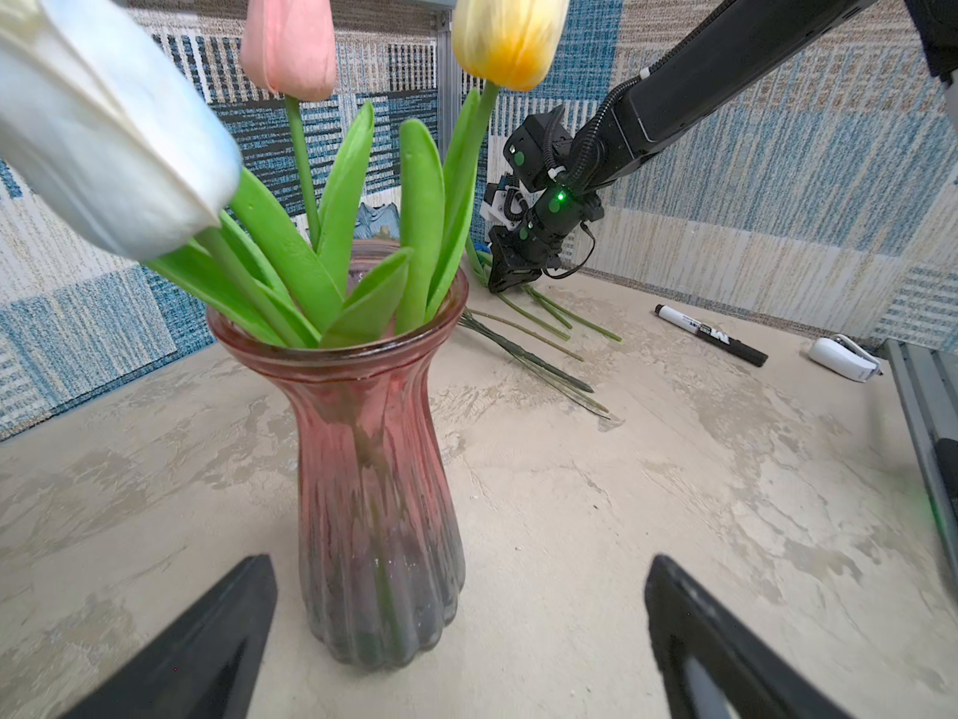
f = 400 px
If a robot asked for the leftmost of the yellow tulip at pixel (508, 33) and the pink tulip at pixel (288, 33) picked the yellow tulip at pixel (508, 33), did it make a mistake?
Yes.
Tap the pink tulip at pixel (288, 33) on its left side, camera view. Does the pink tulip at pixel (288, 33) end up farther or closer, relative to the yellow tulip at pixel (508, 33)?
Closer.
